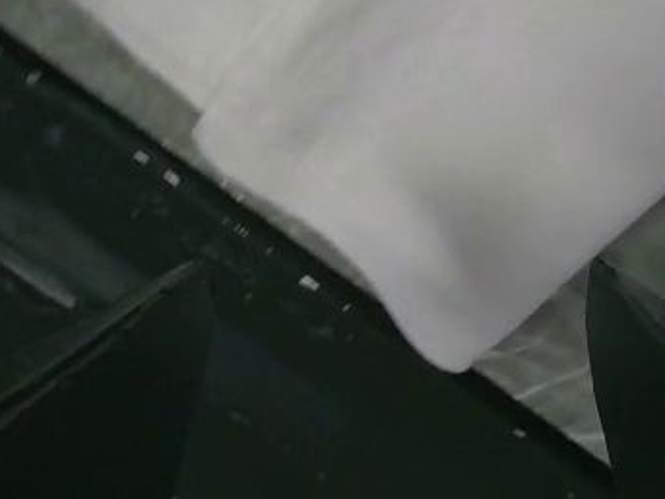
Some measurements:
If you measured straight from the spot at (119, 319) to the spot at (295, 445) with a ruler, what would you get?
(A) 0.10 m
(B) 0.16 m
Answer: (B) 0.16 m
In this image, which is closer: the spot at (119, 319) or the spot at (404, 344)?
(A) the spot at (404, 344)
(B) the spot at (119, 319)
Answer: (B) the spot at (119, 319)
How much is the distance from the spot at (239, 173) to the spot at (123, 230)?
(A) 0.05 m
(B) 0.08 m
Answer: (A) 0.05 m
how far the spot at (276, 354) from the spot at (404, 344)
(A) 0.08 m
(B) 0.04 m
(C) 0.14 m
(D) 0.25 m
Answer: (B) 0.04 m
I want to know how far the spot at (123, 230) is from the camera.
(A) 0.25 m
(B) 0.12 m
Answer: (A) 0.25 m
Which is closest to the camera between the spot at (239, 173) and the spot at (295, 445)?
(A) the spot at (295, 445)
(B) the spot at (239, 173)
Answer: (B) the spot at (239, 173)
